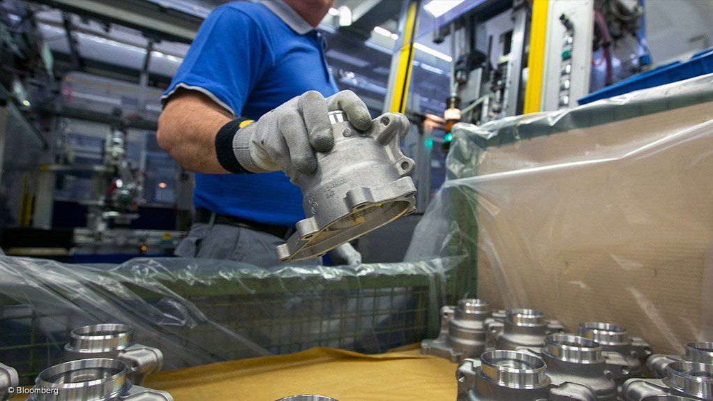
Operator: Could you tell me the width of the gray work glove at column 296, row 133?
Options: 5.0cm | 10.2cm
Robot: 10.2cm
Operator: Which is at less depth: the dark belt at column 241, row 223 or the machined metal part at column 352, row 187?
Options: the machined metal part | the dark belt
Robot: the machined metal part
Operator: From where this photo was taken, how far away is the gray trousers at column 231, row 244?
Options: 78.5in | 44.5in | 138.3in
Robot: 44.5in
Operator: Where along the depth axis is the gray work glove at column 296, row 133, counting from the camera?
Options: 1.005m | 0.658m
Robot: 0.658m
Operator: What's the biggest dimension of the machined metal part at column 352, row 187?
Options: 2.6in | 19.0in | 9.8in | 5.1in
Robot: 9.8in
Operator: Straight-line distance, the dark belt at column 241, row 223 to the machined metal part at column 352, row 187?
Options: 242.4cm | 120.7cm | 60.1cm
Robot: 60.1cm
